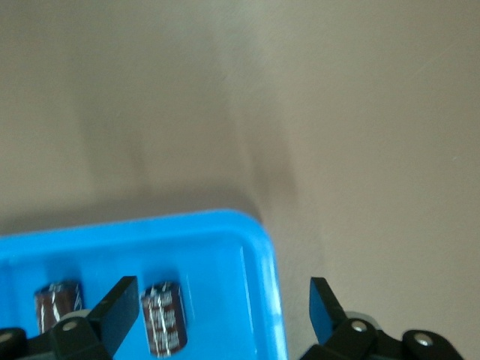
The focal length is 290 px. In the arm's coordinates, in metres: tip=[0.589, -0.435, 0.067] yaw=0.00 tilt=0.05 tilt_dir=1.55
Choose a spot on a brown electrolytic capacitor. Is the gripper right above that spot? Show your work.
Brown electrolytic capacitor: pixel (162, 305)
Spot straight below the gripper: (229, 256)
Error right in the picture ≈ -0.048 m
Error up in the picture ≈ -0.026 m
Picture right, in the arm's axes = (cos(yaw), sin(yaw)) = (cos(0.00), sin(0.00)) = (1.000, 0.000)
Picture up, in the arm's axes = (-sin(yaw), cos(yaw)) = (0.000, 1.000)
Move = error right × picture right + error up × picture up = -0.048 × (1.000, 0.000) + (-0.026) × (0.000, 1.000) = (-0.048, -0.026) m
Goal = tip + move = (0.589, -0.435) + (-0.048, -0.026) = (0.541, -0.461) m
Length of the move = √((-0.048)² + (-0.026)²) = 0.055 m
Lined up (within 0.02 m)? 0.055 ≥ 0.02, so no
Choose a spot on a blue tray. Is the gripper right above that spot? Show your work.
Blue tray: pixel (217, 253)
Spot straight below the gripper: (229, 256)
Error right in the picture ≈ -0.010 m
Error up in the picture ≈ 0.003 m
Picture right, in the arm's axes = (cos(yaw), sin(yaw)) = (cos(0.00), sin(0.00)) = (1.000, 0.000)
Picture up, in the arm's axes = (-sin(yaw), cos(yaw)) = (0.000, 1.000)
Move = error right × picture right + error up × picture up = -0.010 × (1.000, 0.000) + 0.003 × (0.000, 1.000) = (-0.010, 0.003) m
Goal = tip + move = (0.589, -0.435) + (-0.010, 0.003) = (0.579, -0.432) m
Length of the move = √((-0.010)² + 0.003²) = 0.010 m
Lined up (within 0.02 m)? 0.010 < 0.02, so yes
